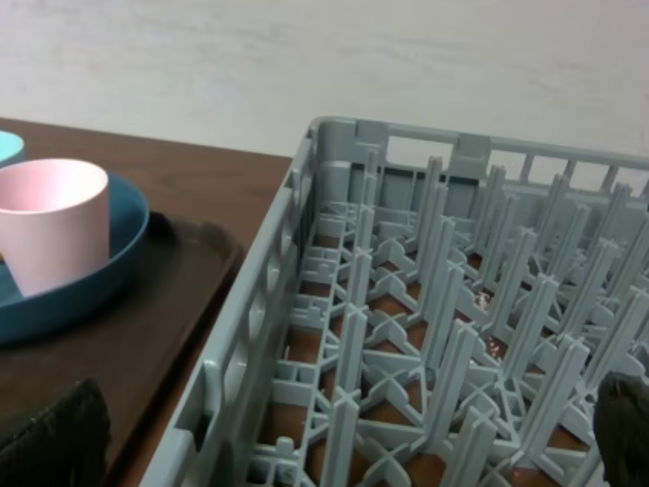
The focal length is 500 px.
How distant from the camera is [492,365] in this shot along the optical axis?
32.0cm

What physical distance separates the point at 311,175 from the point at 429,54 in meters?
0.230

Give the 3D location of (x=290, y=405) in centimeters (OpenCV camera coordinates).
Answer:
(-2.0, 9.5, 29.4)

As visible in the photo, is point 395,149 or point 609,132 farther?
point 609,132

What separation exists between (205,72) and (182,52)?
0.033m

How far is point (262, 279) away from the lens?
257 millimetres

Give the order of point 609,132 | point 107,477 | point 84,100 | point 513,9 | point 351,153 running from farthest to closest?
point 84,100 → point 609,132 → point 513,9 → point 351,153 → point 107,477

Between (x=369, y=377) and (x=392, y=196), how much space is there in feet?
0.667

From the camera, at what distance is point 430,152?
1.522ft

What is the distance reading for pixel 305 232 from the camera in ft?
1.302

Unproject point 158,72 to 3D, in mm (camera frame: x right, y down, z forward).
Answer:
(-194, -200, 585)

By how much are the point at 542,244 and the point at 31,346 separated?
0.389 m

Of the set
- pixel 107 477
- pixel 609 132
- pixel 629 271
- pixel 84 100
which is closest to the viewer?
pixel 107 477

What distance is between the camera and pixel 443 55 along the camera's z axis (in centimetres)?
52.8

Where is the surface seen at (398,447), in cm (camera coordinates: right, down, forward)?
(3.9, 10.7, 25.9)

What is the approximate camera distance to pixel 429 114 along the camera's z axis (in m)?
0.561

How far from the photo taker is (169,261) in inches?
16.20

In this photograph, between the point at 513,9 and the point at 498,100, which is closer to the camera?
the point at 513,9

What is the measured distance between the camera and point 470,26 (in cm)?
50.9

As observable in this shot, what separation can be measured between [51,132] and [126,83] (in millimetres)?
117

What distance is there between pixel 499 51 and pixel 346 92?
0.170 meters

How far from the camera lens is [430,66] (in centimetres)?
53.5

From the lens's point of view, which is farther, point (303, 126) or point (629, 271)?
point (303, 126)
